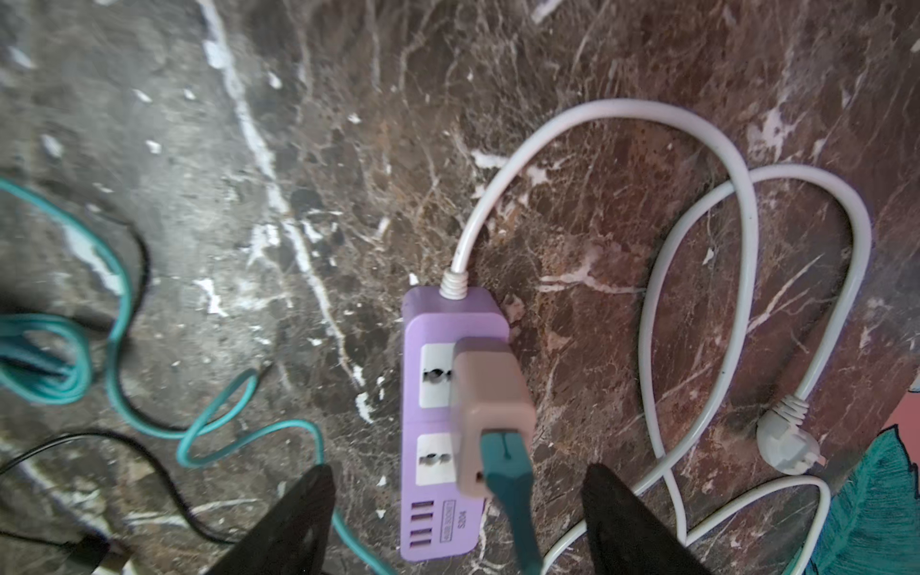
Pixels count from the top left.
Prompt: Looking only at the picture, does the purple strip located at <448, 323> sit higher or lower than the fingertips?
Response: higher

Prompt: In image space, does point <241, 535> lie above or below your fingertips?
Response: below

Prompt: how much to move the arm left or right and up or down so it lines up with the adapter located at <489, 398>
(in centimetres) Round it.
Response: right: 1 centimetre, up: 1 centimetre

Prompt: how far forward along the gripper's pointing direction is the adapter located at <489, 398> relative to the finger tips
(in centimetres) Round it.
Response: 2 centimetres

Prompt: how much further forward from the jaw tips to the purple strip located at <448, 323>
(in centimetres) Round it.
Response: 6 centimetres

